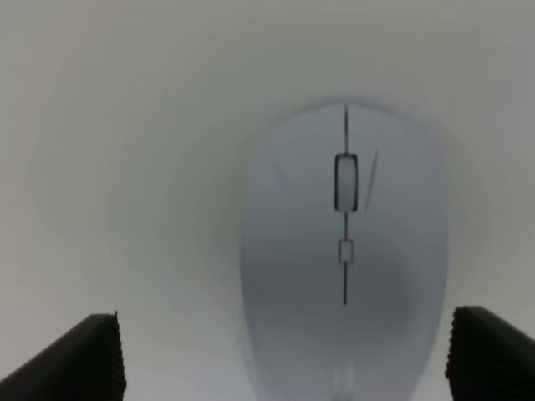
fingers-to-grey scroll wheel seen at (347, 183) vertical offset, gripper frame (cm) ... up: 2.4
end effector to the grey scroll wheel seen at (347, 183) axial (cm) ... 3.5
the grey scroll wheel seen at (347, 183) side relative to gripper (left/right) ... right
